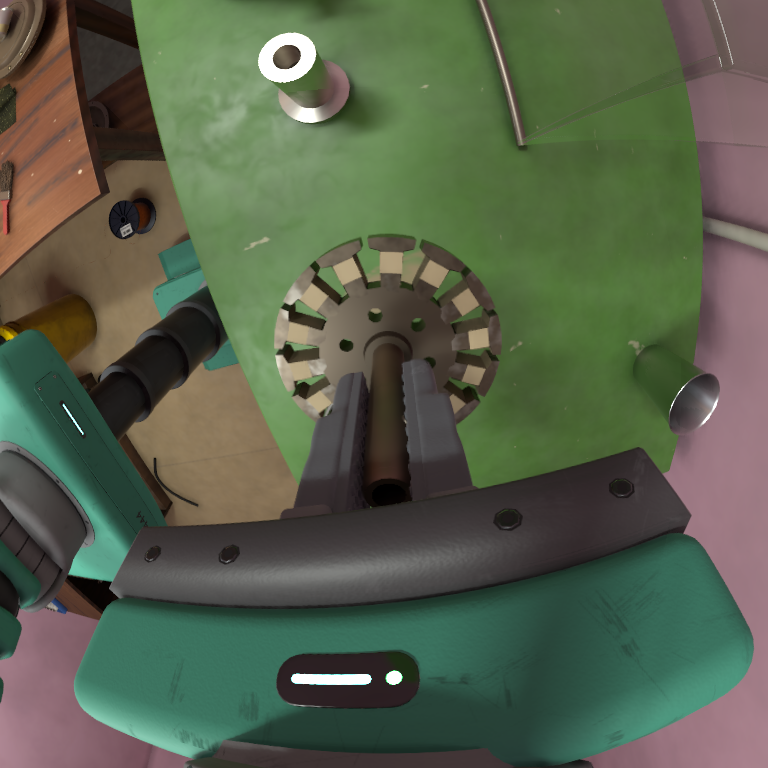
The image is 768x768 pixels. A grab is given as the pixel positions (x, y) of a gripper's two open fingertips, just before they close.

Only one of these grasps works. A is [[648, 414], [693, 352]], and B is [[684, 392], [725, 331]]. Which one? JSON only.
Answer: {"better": "A", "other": "misses"}

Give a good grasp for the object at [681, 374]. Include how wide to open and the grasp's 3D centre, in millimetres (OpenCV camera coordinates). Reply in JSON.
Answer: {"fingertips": [[644, 412], [691, 348]], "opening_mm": 85, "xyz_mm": [292, -3, 312]}

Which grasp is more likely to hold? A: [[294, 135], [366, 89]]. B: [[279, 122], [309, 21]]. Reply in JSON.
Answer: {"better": "B", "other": "misses"}

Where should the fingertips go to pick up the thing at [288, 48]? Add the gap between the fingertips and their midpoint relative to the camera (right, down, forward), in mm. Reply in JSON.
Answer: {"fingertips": [[268, 100], [337, 53]], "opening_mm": 58, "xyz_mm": [-55, -207, 192]}

